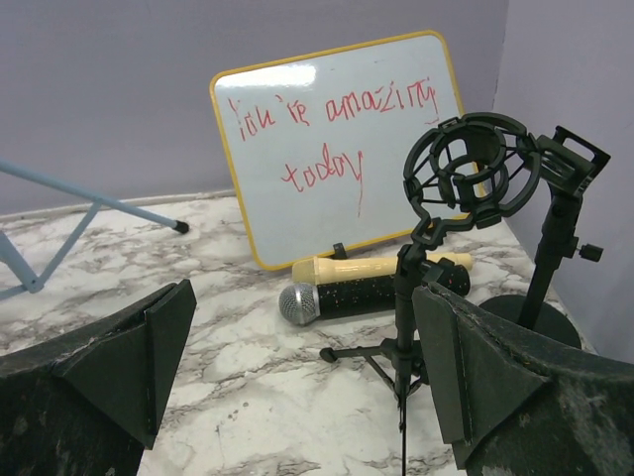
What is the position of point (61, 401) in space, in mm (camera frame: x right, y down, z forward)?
(-51, 32, 76)

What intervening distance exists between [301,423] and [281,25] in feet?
1.82

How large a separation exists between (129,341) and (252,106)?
1.579 ft

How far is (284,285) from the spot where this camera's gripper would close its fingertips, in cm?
39.7

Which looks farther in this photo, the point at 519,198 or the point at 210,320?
the point at 210,320

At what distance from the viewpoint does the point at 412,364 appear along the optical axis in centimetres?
33.1

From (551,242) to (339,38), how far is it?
45.4cm

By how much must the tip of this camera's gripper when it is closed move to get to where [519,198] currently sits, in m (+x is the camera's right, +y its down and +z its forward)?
(0.137, -0.047, 0.105)

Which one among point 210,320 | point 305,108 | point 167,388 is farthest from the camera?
point 305,108

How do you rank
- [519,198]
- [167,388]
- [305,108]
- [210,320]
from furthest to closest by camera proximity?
[305,108] → [210,320] → [519,198] → [167,388]

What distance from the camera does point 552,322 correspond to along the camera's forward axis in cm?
41.9

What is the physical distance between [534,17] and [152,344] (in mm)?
637

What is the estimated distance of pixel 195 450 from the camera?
0.38 metres

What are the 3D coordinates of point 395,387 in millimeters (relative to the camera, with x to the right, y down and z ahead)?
(72, 139, 368)

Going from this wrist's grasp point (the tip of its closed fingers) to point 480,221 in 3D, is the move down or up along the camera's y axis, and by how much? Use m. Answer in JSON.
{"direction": "up", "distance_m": 0.032}

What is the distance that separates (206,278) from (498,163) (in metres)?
0.44

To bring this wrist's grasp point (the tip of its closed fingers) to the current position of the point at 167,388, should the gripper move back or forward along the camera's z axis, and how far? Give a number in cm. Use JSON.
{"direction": "back", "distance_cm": 2.4}

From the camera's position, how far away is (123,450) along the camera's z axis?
0.320 ft

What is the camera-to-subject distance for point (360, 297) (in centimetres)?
46.8

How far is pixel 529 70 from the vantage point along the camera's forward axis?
1.830ft

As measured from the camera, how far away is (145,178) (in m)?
0.77

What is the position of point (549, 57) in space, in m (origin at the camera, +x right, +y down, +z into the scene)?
(0.301, -0.242, 0.504)

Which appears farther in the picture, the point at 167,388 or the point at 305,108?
the point at 305,108

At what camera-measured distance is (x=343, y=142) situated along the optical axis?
0.55m

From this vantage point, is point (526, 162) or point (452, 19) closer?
point (526, 162)

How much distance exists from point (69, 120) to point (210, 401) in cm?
57.4

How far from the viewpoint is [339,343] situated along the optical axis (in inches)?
17.95
